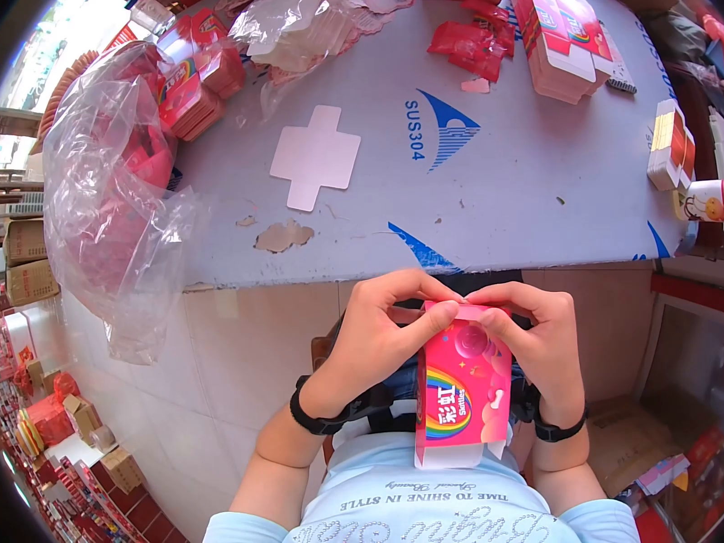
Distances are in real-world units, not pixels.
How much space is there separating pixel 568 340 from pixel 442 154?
222 millimetres

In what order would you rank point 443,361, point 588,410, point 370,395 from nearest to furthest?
point 443,361
point 370,395
point 588,410

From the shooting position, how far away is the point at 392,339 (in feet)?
0.61

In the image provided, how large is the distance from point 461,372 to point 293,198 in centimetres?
24.4

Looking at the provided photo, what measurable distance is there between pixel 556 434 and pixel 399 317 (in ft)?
0.69

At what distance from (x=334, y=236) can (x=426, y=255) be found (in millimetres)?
101

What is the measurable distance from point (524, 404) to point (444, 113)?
33.4cm

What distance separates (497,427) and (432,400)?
64mm

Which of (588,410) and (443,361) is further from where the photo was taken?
(588,410)

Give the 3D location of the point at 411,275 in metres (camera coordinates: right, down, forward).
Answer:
(0.036, 0.003, 0.203)

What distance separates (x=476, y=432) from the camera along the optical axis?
0.615 feet

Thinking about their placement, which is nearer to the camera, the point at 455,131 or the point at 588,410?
the point at 455,131

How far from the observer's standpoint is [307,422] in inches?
9.24

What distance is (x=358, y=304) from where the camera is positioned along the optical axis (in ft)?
0.65

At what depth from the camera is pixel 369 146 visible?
0.28 m

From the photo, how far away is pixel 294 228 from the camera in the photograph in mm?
303

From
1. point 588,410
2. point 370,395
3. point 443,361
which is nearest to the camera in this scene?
point 443,361

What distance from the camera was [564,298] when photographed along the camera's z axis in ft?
0.53

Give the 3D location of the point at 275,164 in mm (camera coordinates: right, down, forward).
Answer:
(-101, -124, 295)

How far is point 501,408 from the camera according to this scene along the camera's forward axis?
7.35 inches

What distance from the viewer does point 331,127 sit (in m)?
0.28

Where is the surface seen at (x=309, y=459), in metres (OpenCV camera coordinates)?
(-0.070, 0.233, 0.285)
